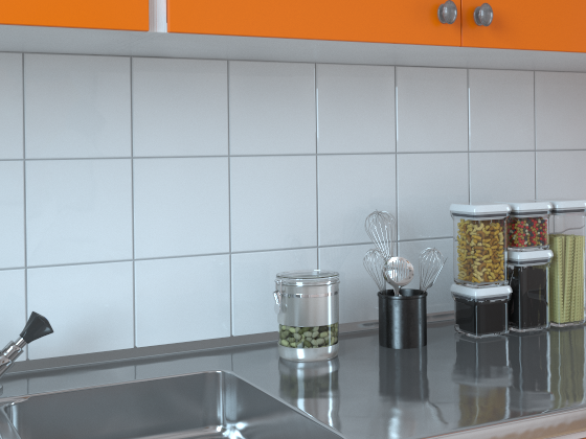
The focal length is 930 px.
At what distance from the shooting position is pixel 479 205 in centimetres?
178

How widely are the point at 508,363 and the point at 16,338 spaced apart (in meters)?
0.85

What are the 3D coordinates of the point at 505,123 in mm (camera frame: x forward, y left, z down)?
(2059, -481, -215)

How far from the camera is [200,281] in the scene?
1.78 metres

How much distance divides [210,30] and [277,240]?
22.5 inches

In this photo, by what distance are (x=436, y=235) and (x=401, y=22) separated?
62cm

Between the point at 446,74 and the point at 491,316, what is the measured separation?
0.53 m

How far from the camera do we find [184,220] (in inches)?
69.3

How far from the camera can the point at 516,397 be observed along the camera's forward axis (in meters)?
1.38

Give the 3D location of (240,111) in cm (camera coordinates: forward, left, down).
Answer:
(179, 10, -21)

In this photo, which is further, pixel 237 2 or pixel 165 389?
pixel 165 389

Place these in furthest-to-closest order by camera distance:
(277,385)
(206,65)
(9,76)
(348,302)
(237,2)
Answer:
1. (348,302)
2. (206,65)
3. (9,76)
4. (277,385)
5. (237,2)

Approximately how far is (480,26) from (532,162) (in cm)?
60

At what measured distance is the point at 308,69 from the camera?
184 cm

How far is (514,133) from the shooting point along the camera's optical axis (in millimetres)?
2070

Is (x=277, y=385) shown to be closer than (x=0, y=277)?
Yes

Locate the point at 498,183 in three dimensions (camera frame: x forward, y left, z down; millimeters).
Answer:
(2058, -462, -80)

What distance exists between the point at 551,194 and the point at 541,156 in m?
0.10

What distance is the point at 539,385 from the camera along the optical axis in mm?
1451

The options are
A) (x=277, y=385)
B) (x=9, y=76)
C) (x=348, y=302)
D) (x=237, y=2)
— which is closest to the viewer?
(x=237, y=2)

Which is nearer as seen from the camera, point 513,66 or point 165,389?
point 165,389

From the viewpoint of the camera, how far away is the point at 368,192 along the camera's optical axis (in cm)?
192

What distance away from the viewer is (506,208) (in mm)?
1807
